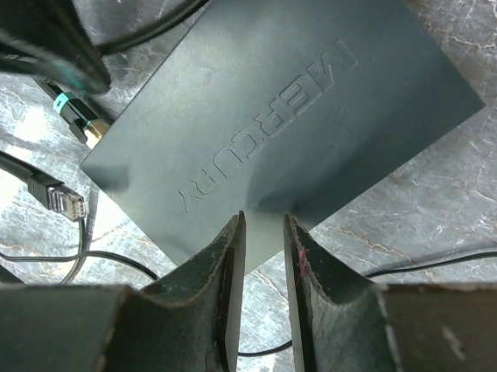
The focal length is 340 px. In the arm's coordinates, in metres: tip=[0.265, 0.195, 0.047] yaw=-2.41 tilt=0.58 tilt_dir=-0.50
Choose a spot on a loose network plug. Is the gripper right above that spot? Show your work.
Loose network plug: pixel (62, 198)
Where the gripper would land: (269, 213)
Offset right in the image ≈ -0.106 m
Offset up in the image ≈ 0.003 m
Image right, in the arm's axes = (cos(yaw), sin(yaw)) = (cos(-2.41), sin(-2.41)) = (-0.744, -0.668)
Image up, in the arm's axes = (-sin(yaw), cos(yaw)) = (0.668, -0.744)
Move = offset right · image right + offset up · image up = -0.106 · (-0.744, -0.668) + 0.003 · (0.668, -0.744) = (0.081, 0.069) m
Goal = tip + move = (0.265, 0.195) + (0.081, 0.069) = (0.346, 0.264) m
Length of the move = √(0.081² + 0.069²) = 0.106 m
Lined up (within 0.02 m)? 0.106 ≥ 0.02, so no
